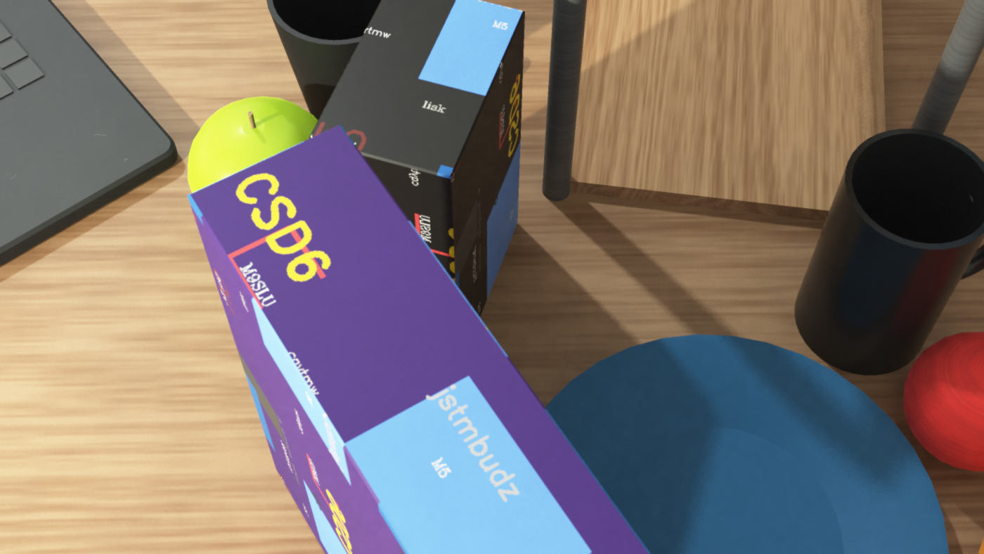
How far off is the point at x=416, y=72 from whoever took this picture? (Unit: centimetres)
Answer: 52.8
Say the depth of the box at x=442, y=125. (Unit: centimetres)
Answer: 51.3
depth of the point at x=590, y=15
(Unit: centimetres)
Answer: 74.7
